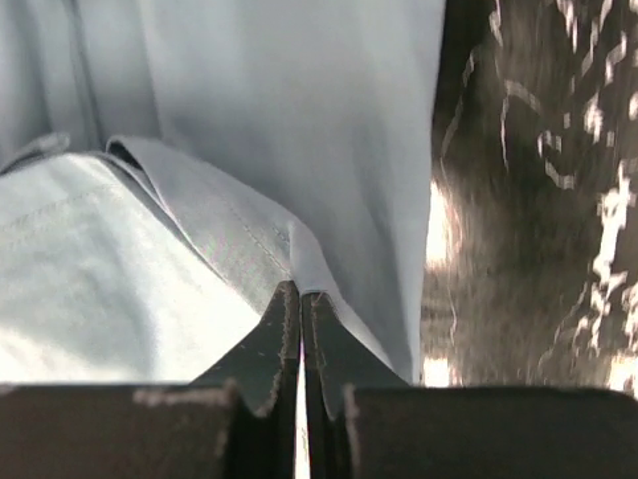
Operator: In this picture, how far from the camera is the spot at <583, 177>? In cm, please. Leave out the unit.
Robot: 20.1
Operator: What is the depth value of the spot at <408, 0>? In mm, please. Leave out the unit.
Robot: 177
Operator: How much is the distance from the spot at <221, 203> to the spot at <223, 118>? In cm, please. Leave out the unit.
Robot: 5.5
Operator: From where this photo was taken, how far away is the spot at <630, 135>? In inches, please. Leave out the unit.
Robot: 7.5
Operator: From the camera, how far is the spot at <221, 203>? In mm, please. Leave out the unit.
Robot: 164
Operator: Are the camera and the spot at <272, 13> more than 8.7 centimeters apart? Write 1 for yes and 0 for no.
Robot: 1
